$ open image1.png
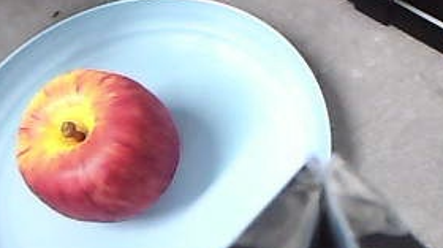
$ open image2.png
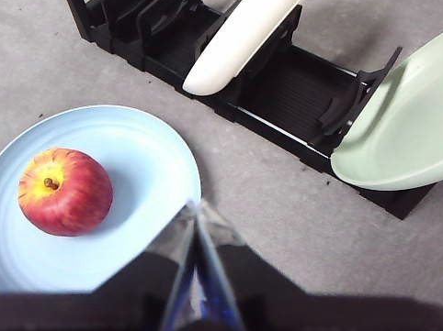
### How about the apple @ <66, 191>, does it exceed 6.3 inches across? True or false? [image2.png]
False

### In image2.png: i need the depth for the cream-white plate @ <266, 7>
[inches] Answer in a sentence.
The image puts the cream-white plate @ <266, 7> at a depth of 10.9 inches.

